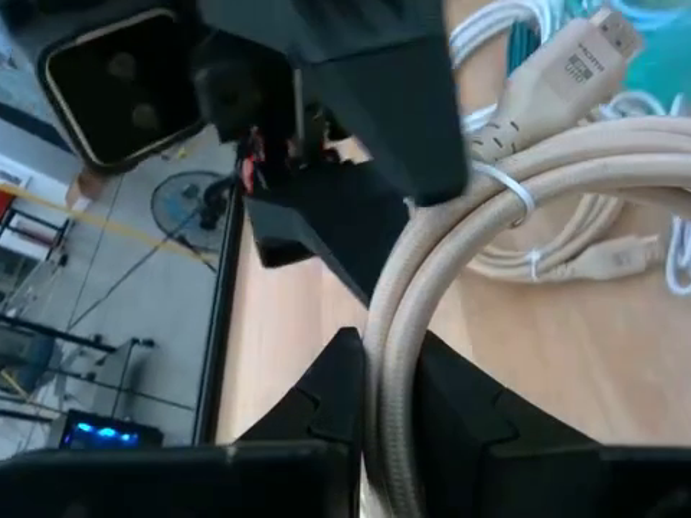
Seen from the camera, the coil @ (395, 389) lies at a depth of 8.9cm.
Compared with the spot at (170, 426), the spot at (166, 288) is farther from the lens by 87.7cm.
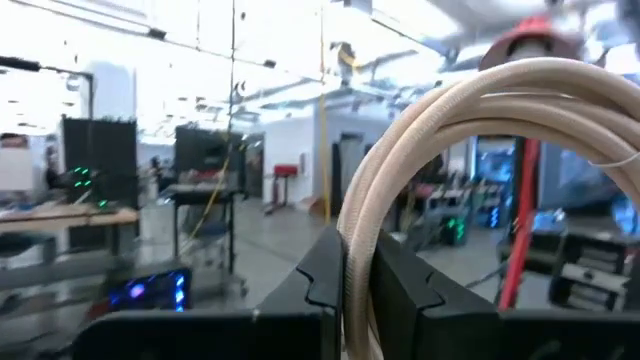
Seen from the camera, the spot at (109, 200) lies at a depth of 246.7cm.
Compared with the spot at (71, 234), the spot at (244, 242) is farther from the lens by 240.8cm.
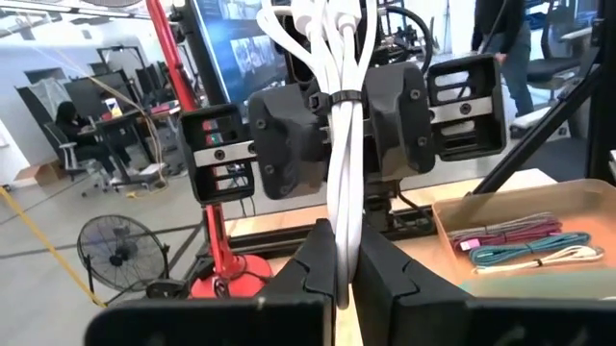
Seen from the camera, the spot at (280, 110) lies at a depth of 16.4cm.
